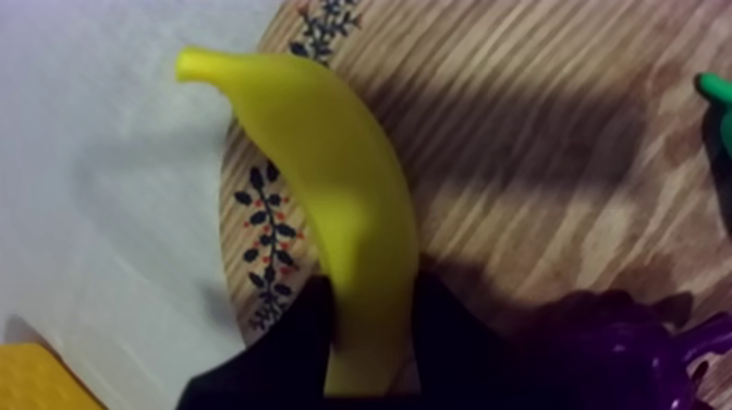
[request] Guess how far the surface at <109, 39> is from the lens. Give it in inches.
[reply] Around 7.1 inches.
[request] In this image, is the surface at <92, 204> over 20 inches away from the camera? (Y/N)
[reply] N.
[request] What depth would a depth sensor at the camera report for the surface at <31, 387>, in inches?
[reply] Around 8.3 inches.
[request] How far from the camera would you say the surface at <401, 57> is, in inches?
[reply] Around 5.8 inches.
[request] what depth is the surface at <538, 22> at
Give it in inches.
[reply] Around 5.3 inches.
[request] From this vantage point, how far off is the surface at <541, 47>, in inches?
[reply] Around 5.4 inches.
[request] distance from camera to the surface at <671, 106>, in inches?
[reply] Around 5.1 inches.
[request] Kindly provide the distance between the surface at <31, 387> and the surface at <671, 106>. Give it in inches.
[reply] Around 16.1 inches.
